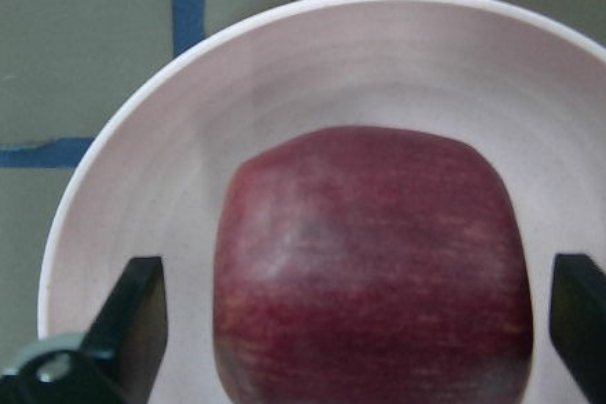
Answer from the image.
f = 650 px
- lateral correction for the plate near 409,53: right
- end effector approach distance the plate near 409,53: 0.031 metres
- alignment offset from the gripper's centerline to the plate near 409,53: right by 0.015 metres and up by 0.051 metres
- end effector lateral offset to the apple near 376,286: right by 0.002 metres
